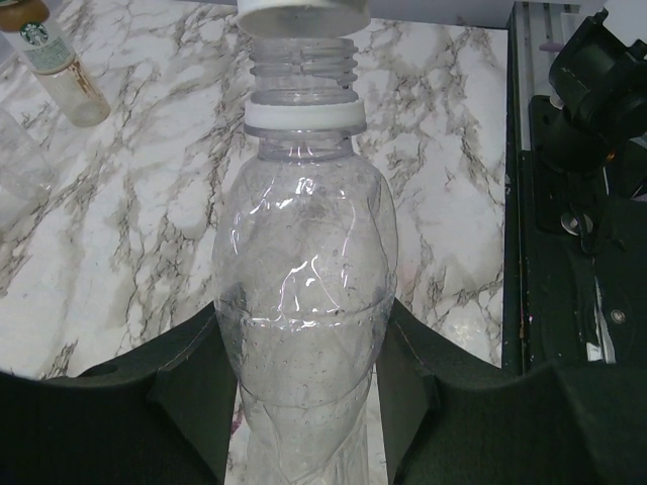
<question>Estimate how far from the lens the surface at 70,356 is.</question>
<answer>Approx. 35.6 centimetres.</answer>
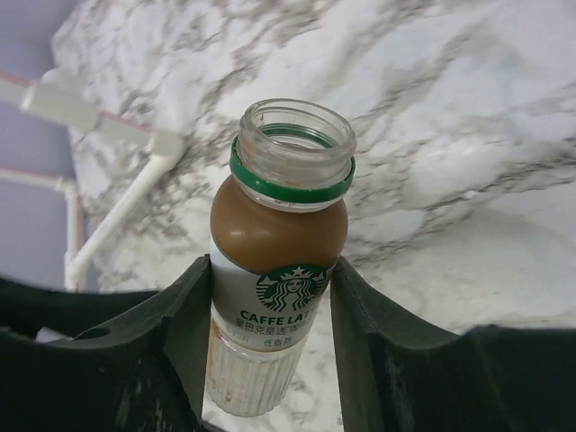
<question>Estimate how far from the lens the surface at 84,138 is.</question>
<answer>Approx. 67.1 centimetres.</answer>
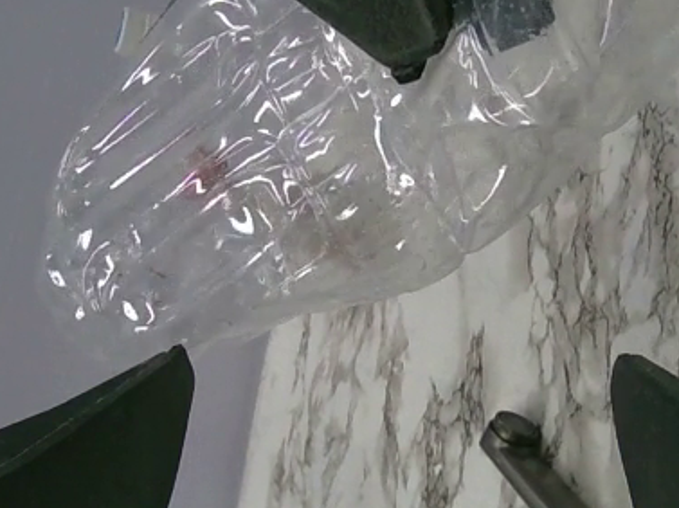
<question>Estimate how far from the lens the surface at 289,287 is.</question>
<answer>Approx. 13.4 centimetres.</answer>
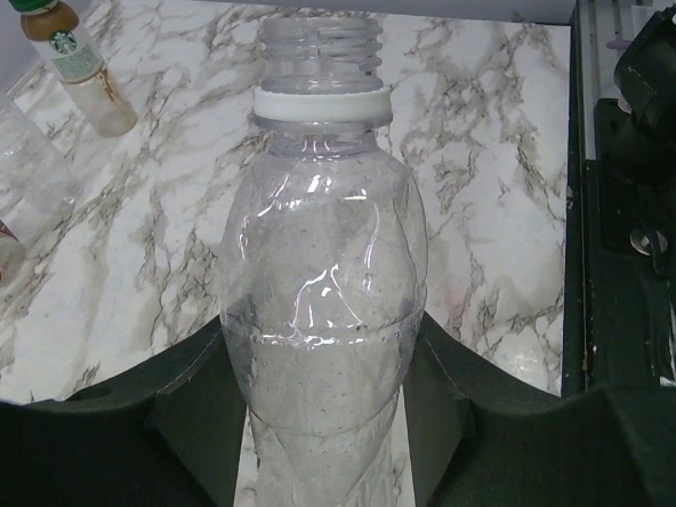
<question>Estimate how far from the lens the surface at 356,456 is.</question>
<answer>Approx. 10.9 centimetres.</answer>
